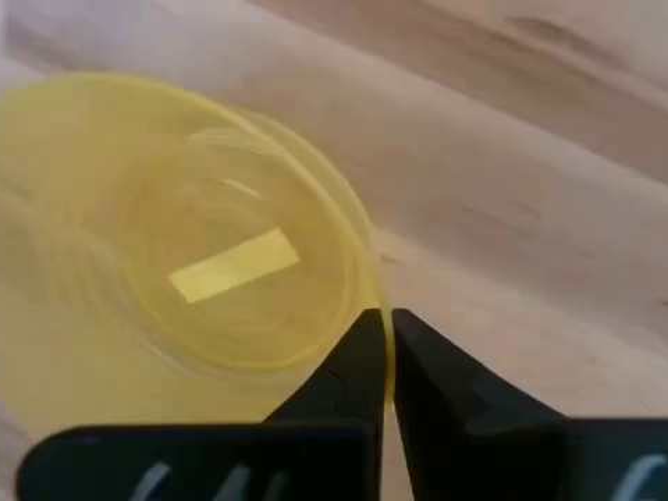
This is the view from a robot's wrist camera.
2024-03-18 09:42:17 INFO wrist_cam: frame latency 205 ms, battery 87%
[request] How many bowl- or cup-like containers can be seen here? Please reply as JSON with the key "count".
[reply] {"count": 1}
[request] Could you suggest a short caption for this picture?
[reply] Gripper at the rim of a see-through container
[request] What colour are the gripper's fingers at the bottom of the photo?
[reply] Black
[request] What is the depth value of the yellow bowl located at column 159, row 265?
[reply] 15.5 cm.
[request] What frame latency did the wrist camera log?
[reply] 205 ms
